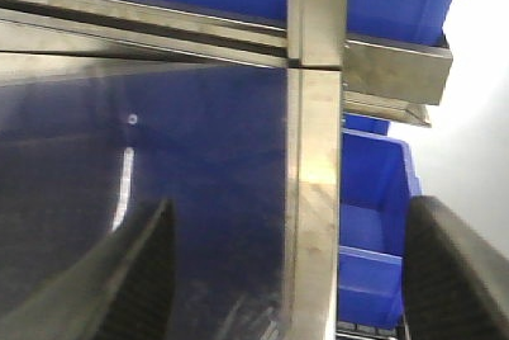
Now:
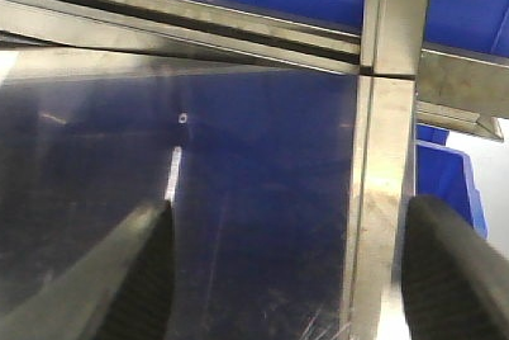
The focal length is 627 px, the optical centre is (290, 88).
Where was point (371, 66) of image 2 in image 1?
[299, 59]
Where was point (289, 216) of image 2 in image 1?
[214, 208]
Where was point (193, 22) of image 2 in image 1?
[120, 21]
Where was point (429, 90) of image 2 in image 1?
[358, 80]
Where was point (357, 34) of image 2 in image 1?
[283, 28]
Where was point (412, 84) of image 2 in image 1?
[338, 75]
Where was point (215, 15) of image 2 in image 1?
[142, 14]
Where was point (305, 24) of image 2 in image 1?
[233, 20]
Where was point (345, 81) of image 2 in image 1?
[275, 75]
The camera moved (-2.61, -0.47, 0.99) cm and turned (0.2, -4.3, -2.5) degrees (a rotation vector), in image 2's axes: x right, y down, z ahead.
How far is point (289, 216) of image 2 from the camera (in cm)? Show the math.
Match in image 1: (214, 208)
Lens distortion: small
Without the rotation = (214, 208) rotated by (-0.2, 4.3, 2.5) degrees = (256, 207)
Parallax in x = 256 - 289 = -33 px
Pixels from centre = 256 - 290 = -34 px
Depth = (focal length × move right - pixels from centre × move ahead) / parallax = (627 × (-2.61) - (-34) × 0.99) / (-33) = (-1636.47 - (-33.66)) / (-33) = -1602.81 / (-33) = 48.6 cm
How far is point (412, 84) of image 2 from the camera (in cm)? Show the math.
Match in image 1: (338, 75)
Lens distortion: small
Without the rotation = (338, 75) rotated by (-0.2, 4.3, 2.5) degrees = (386, 80)
Parallax in x = 386 - 412 = -26 px
Pixels from centre = 386 - 290 = 96 px
Depth = (focal length × move right - pixels from centre × move ahead) / parallax = (627 × (-2.61) - 96 × 0.99) / (-26) = (-1636.47 - 95.04) / (-26) = -1731.51 / (-26) = 66.6 cm
